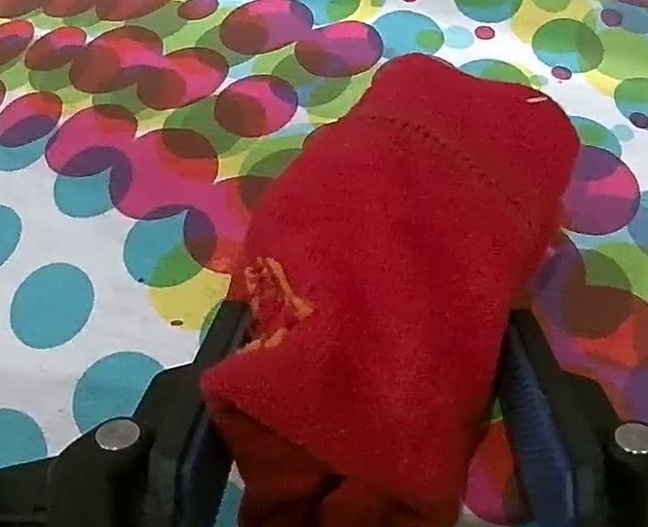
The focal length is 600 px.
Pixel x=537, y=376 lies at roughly 8.9 cm from the camera.
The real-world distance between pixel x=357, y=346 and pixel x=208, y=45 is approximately 14.1 cm.
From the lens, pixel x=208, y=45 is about 19.0 cm away.
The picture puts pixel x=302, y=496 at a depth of 9.2 cm.
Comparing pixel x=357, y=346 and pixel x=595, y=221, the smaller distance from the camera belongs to pixel x=357, y=346.
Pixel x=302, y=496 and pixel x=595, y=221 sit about 10.2 cm from each other.
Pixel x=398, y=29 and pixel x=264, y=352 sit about 13.8 cm from each other.
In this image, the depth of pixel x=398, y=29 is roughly 18.5 cm.
